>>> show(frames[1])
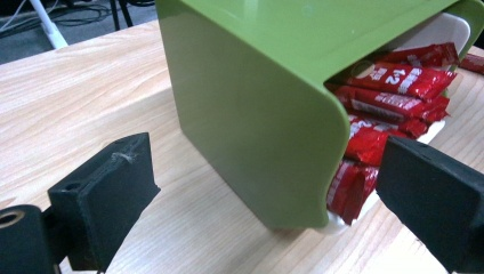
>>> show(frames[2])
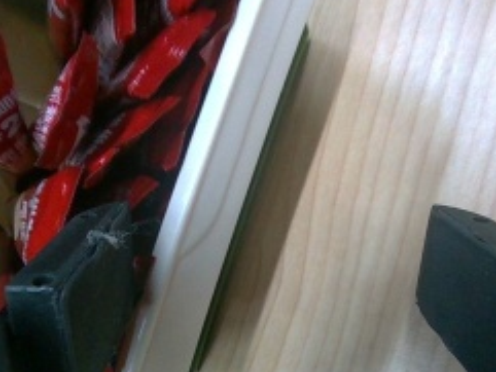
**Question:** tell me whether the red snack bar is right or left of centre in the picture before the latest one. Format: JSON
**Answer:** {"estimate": "right"}

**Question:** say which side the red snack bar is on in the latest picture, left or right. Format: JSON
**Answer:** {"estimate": "left"}

